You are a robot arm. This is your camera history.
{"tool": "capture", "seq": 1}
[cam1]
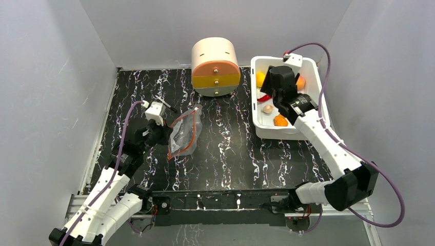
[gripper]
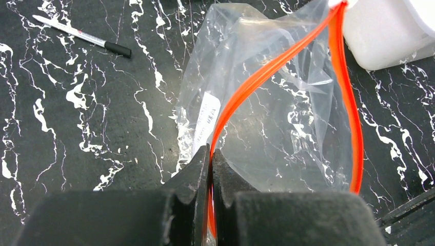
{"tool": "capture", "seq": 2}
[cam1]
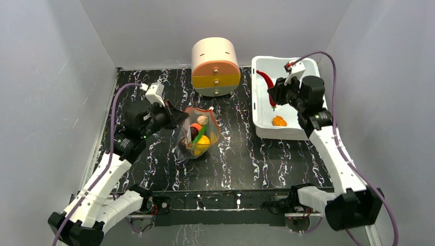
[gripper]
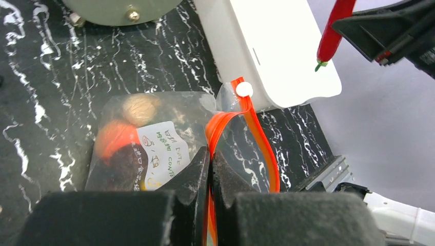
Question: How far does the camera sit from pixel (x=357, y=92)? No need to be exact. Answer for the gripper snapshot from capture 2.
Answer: Estimated at 676mm.

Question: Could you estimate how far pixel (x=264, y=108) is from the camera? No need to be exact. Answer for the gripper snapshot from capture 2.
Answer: It's roughly 476mm from the lens.

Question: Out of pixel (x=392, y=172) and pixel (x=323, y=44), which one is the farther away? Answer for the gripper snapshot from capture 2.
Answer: Pixel (x=392, y=172), I'd say.

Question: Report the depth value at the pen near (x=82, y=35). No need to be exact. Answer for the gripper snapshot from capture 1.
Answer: Somewhere near 348mm.

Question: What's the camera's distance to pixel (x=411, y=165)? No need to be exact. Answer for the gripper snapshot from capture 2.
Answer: I'd say 631mm.

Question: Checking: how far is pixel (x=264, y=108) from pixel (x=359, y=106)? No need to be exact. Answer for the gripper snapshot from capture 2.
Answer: I get 401mm.

